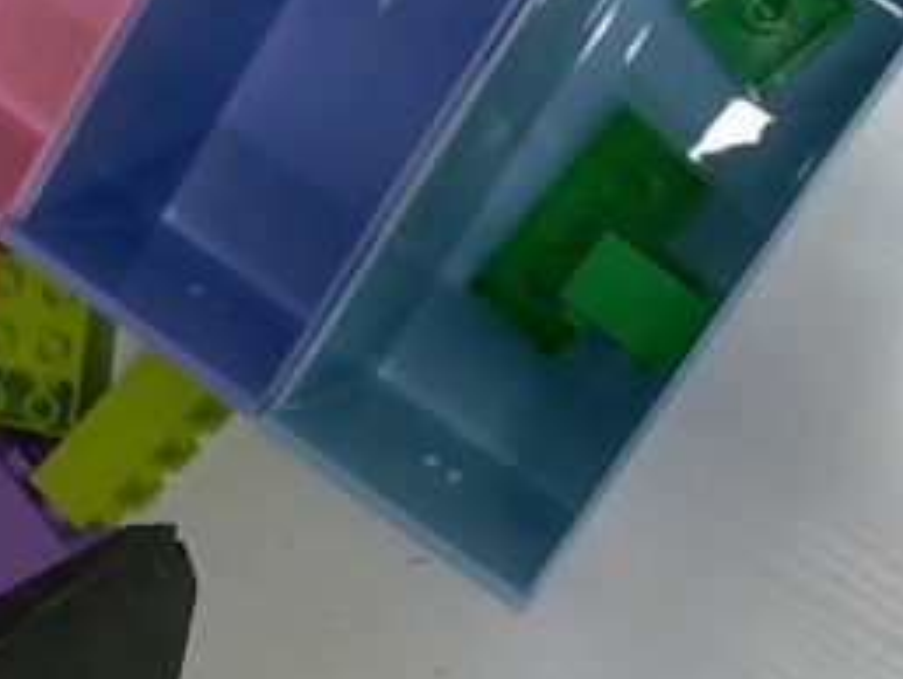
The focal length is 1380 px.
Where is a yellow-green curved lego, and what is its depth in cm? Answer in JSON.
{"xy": [148, 421], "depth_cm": 36.1}
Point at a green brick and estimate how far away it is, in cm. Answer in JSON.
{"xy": [764, 1], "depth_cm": 34.0}
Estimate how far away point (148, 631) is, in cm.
13.7
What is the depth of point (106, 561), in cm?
13.1
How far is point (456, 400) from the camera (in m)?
0.38
